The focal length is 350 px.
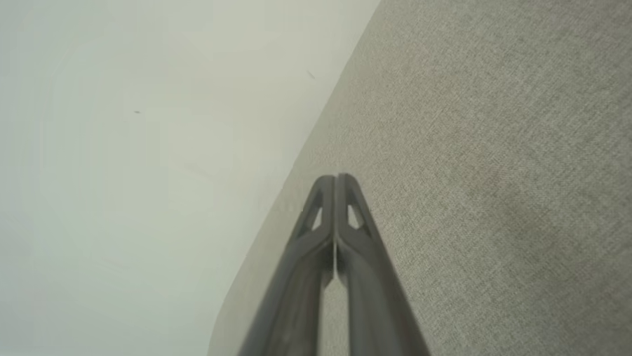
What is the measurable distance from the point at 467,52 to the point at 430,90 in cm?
3.6

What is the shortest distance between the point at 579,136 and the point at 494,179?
0.046 m

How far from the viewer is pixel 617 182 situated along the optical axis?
0.404 ft

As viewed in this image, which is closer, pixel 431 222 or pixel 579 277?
pixel 579 277

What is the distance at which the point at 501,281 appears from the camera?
0.157m

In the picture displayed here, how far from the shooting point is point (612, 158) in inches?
5.01

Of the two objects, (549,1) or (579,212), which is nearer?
(579,212)

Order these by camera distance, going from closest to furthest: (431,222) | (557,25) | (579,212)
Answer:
(579,212)
(557,25)
(431,222)

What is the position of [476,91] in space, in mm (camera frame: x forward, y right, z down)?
(210, 101, -55)

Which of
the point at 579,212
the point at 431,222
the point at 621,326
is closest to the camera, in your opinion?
the point at 621,326

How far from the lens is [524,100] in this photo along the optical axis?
0.175 metres

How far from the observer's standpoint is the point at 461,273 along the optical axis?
18.0cm

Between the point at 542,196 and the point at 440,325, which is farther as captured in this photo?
the point at 440,325

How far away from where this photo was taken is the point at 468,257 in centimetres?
17.9

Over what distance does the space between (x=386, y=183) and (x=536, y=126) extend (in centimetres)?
12.8

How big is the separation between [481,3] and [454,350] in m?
0.221

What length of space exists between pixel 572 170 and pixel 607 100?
0.033 meters

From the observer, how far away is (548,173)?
0.150 metres

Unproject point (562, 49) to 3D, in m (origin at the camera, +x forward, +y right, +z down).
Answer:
(0.161, 0.124, -0.065)

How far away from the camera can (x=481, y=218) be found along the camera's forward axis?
17.8 cm

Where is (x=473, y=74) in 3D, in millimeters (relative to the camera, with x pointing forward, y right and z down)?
(218, 103, -68)

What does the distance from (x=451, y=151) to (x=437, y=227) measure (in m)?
0.050

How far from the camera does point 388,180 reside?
0.273 m
